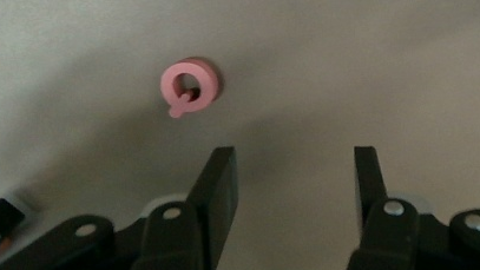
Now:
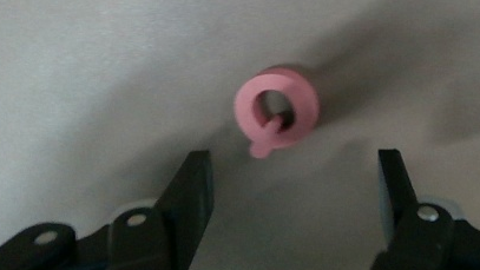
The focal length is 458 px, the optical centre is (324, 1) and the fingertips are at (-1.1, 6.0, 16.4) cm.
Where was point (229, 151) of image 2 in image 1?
[154, 111]
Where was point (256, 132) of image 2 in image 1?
[174, 100]
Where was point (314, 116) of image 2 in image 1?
[214, 92]
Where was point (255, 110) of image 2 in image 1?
[174, 85]
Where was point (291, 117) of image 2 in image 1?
[198, 92]
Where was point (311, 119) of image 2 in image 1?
[212, 94]
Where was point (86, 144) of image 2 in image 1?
[47, 101]
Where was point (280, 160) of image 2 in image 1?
[188, 119]
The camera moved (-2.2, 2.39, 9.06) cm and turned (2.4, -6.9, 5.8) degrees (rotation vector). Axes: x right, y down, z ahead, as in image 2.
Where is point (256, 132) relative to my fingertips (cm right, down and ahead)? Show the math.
Same point in image 1: (174, 100)
Lens distortion: small, but the point shifts too little to triangulate reliably
Depth by eye ~ 18.3 cm
Right of the camera = (x - centre x) * depth / focal length = (256 - 324) * 18.3 / 458 = -2.7 cm
Down from the camera = (y - centre y) * depth / focal length = (132 - 1) * 18.3 / 458 = 5.2 cm
From the fingertips = (right, down, depth) - fingertips = (-2.7, 5.2, 18.3) - (-1.1, 6.0, 16.4) = (-1.6, -0.8, 1.9) cm
Is that point where the fingertips would close? no
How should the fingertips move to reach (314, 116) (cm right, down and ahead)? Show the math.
Same point in image 1: (214, 92)
Lens distortion: small
With the camera's turn undone = (214, 92) rotated by (-2.4, 6.9, -5.8) degrees = (281, 118)
Parallax in x = 281 - 314 = -33 px
Pixels from centre = 281 - 324 = -43 px
Depth = (focal length * move right - pixels from centre * move ahead) / parallax = (458 * (-2.2) - (-43) * 9.06) / (-33) = (-1007.6 - (-389.58)) / (-33) = -618.02 / (-33) = 18.7 cm
Right of the camera = (x - centre x) * depth / focal length = (314 - 324) * 18.7 / 458 = -0.4 cm
Down from the camera = (y - centre y) * depth / focal length = (116 - 1) * 18.7 / 458 = 4.7 cm
From the fingertips = (right, down, depth) - fingertips = (-0.4, 4.7, 18.7) - (-1.1, 6.0, 16.4) = (0.7, -1.3, 2.3) cm
Is that point where the fingertips would close? no
